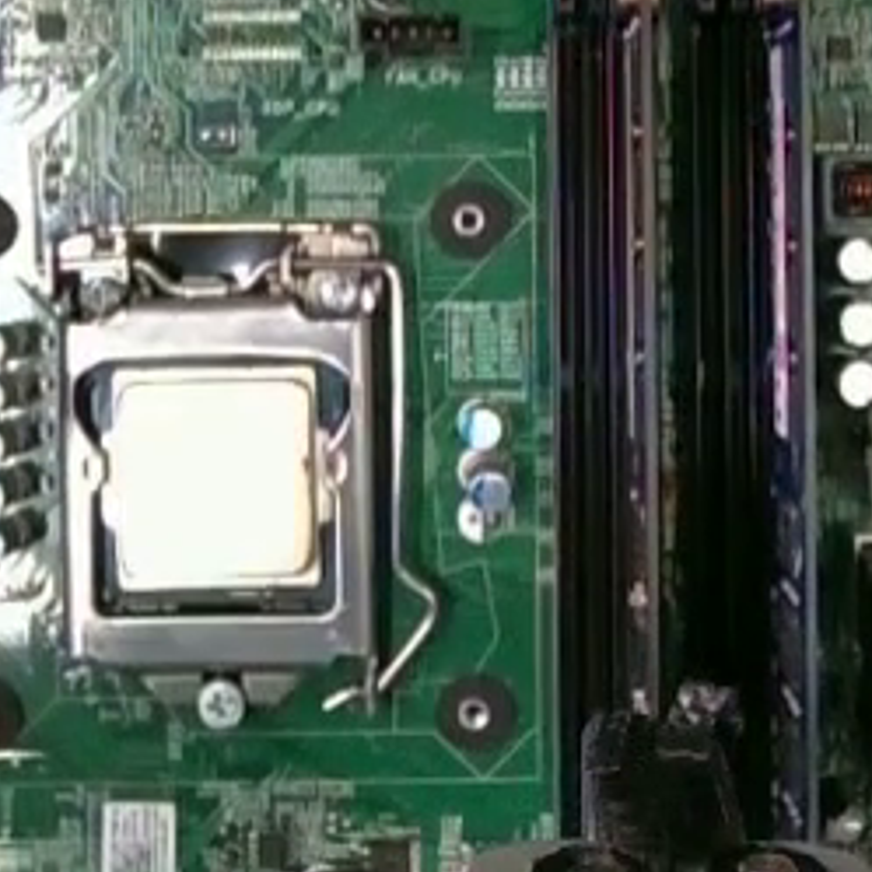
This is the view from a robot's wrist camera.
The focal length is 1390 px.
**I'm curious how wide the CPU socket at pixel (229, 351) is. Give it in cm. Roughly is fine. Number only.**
5

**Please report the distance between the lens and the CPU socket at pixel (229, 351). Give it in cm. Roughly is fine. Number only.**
21

